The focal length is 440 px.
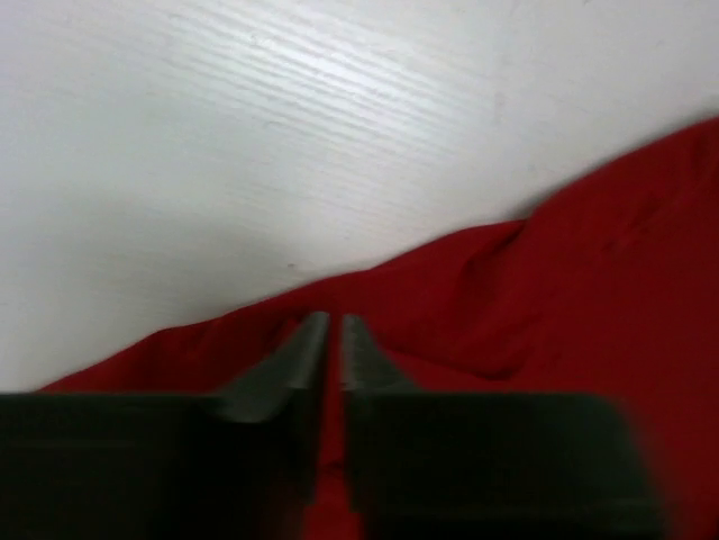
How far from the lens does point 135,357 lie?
17.6 cm

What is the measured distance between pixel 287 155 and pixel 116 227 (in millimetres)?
71

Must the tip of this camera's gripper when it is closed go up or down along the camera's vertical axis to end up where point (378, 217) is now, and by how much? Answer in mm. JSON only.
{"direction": "up", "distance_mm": 41}

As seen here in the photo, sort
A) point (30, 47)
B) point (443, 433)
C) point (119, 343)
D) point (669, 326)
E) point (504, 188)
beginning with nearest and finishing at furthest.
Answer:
point (443, 433)
point (30, 47)
point (119, 343)
point (504, 188)
point (669, 326)

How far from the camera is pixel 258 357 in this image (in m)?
0.102

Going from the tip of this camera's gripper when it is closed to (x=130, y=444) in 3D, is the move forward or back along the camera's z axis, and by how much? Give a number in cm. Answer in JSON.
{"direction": "back", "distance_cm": 10.7}

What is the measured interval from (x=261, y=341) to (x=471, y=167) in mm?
117

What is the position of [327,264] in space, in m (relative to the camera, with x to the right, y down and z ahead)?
(-0.010, -0.004, 0.188)

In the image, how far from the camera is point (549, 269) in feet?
0.657

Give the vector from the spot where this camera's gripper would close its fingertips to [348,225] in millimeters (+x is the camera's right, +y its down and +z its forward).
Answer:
(4, -37, 37)

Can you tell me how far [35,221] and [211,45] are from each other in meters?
0.091

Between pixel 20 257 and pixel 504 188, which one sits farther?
pixel 504 188

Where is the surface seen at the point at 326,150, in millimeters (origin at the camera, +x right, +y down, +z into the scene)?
(-10, -50, 177)

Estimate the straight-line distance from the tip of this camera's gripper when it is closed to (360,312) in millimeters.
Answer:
43

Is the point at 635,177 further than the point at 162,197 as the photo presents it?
Yes

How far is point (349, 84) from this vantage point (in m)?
0.173

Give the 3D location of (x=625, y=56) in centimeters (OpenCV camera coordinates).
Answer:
(12.3, -9.7, 19.6)

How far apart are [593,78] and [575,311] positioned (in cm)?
10.8

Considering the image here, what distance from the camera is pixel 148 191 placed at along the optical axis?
0.166 m

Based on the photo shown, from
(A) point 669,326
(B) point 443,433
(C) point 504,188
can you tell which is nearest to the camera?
(B) point 443,433

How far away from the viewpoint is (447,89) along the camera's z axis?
0.597 feet

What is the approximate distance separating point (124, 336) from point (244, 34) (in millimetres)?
126

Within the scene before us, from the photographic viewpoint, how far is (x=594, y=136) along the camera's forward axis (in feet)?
0.661

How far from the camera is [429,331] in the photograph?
20.0cm

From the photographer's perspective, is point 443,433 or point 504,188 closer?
point 443,433

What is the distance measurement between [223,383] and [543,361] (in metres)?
0.179

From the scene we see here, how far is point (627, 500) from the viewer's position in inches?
1.17
